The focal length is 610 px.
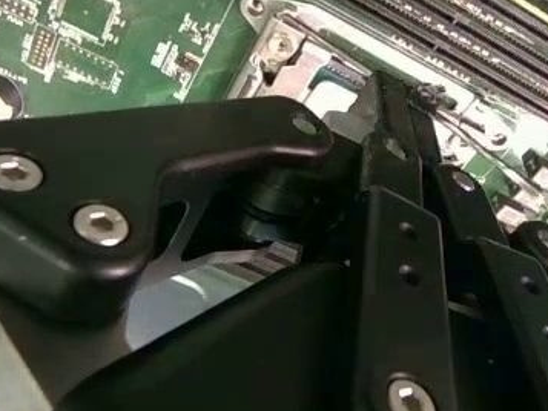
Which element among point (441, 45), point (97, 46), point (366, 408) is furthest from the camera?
point (97, 46)

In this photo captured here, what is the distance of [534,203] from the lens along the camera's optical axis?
0.213m

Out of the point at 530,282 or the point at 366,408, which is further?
the point at 530,282

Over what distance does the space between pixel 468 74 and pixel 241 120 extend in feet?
0.357

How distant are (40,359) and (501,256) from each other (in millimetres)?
67

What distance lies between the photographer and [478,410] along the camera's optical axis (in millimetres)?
75

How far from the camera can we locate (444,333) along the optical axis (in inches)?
2.98

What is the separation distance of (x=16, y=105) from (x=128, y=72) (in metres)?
0.042

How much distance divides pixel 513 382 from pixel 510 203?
0.486ft

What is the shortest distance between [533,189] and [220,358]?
0.563 feet

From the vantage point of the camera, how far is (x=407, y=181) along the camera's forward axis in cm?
11.1

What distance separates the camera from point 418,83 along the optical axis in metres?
0.192

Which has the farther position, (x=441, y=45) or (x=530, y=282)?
(x=441, y=45)

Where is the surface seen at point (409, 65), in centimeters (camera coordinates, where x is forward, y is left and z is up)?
(18.8, -4.3, 4.5)

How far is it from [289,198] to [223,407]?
1.94 inches

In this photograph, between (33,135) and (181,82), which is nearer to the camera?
(33,135)

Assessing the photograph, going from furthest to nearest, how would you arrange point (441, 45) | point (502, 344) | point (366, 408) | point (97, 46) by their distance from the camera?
point (97, 46)
point (441, 45)
point (502, 344)
point (366, 408)

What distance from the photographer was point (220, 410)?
0.065 meters

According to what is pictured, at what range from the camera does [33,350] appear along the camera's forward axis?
0.071 meters

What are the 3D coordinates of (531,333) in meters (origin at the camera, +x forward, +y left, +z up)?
(0.080, -0.035, -0.017)

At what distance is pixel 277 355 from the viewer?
0.073 metres

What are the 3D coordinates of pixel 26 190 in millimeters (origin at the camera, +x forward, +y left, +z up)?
(74, 28, 2)

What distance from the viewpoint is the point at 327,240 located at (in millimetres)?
107
